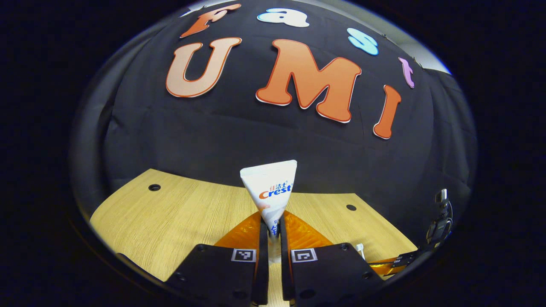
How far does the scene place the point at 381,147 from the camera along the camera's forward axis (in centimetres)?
51.5

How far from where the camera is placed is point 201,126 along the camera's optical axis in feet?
1.462

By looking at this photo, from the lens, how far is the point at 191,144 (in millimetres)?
465

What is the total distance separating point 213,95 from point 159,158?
41.9 centimetres

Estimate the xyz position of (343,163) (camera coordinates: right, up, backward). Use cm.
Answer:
(30.3, -4.3, -52.6)

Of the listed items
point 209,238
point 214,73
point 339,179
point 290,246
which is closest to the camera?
point 290,246

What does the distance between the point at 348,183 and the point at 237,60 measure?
0.768m

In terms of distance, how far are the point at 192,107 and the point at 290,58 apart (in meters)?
0.426

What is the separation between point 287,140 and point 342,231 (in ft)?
1.415

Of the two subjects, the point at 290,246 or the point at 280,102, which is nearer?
the point at 290,246

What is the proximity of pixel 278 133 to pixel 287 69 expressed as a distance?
0.278 metres

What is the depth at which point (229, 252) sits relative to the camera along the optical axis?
0.061 meters

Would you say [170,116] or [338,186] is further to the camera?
[338,186]

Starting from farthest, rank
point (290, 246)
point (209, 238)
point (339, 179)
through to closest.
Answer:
point (339, 179) > point (209, 238) > point (290, 246)

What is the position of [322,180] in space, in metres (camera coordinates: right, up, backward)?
(0.216, -0.124, -0.549)

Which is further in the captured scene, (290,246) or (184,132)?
(184,132)

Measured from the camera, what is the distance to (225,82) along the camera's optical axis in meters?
0.398

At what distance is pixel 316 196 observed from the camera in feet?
1.819

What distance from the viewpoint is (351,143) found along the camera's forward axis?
19.56 inches

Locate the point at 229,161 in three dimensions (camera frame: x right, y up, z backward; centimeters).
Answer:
(-16.5, -2.9, -49.8)

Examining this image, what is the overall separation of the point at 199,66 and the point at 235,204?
0.618 metres

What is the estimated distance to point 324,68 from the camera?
39.5 cm

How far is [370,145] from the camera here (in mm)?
507
